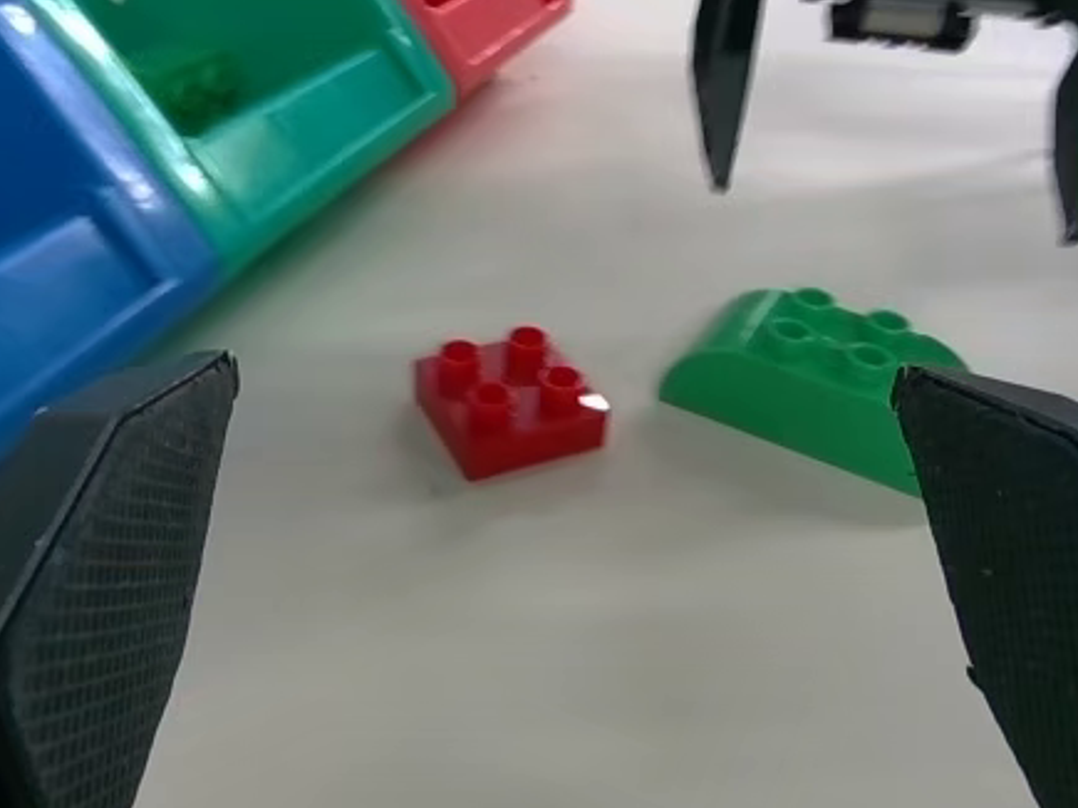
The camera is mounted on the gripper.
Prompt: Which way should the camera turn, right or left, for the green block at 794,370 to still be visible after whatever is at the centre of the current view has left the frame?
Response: Right.

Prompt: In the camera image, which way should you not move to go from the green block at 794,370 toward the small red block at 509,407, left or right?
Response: Right.

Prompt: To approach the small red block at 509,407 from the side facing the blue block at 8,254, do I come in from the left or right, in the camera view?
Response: Left.

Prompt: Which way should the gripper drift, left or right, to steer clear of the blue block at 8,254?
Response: Right.

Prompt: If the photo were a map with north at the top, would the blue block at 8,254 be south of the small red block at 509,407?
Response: No.

